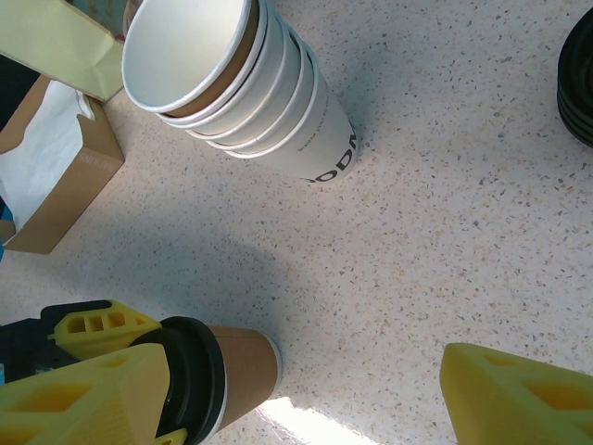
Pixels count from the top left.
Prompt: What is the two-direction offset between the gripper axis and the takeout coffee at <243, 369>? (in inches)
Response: Shift 1.6 inches to the left and 5.3 inches down.

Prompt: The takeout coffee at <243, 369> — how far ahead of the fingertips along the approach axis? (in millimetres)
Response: Close to 119 millimetres.

